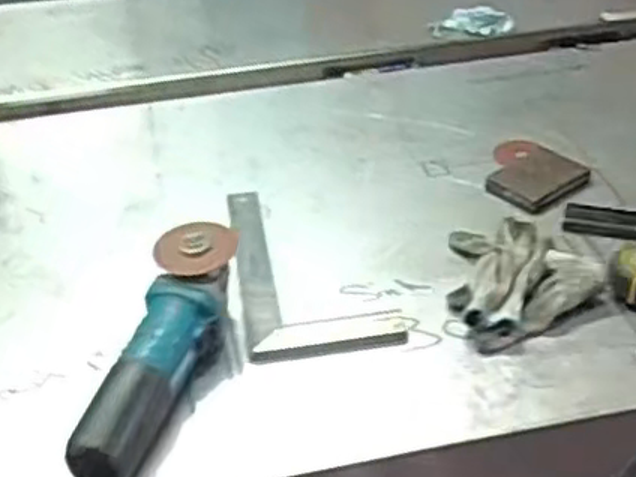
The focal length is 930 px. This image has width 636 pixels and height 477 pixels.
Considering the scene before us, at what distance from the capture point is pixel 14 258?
1003 millimetres

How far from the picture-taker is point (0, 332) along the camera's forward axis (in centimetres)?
90.8

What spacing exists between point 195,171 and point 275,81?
23.9cm

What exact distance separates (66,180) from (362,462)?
553 mm

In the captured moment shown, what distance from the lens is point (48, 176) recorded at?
1142 mm

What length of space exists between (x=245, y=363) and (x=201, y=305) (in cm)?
7.2

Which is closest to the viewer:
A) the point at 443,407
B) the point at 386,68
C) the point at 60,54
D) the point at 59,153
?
the point at 443,407

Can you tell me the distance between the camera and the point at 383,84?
1.285m

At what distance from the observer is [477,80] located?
1.257 metres

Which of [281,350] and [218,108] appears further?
[218,108]

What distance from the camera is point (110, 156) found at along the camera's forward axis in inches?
45.28

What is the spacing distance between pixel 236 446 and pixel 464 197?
0.440 meters

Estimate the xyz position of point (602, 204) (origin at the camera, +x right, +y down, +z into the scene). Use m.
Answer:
(0.314, -0.037, 1.028)

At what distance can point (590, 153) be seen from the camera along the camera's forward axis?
1.099 meters

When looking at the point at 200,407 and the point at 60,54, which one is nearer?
the point at 200,407

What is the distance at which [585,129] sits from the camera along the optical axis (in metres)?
1.162

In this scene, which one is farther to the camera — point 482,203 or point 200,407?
point 482,203

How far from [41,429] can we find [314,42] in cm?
89.2

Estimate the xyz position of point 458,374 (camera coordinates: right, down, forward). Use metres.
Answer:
(0.127, 0.123, 0.838)

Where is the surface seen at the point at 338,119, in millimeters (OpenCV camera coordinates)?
(27, -156, 1222)

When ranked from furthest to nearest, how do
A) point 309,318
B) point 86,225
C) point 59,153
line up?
point 59,153 → point 86,225 → point 309,318

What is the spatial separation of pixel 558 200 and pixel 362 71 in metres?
0.383

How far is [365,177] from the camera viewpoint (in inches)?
43.46
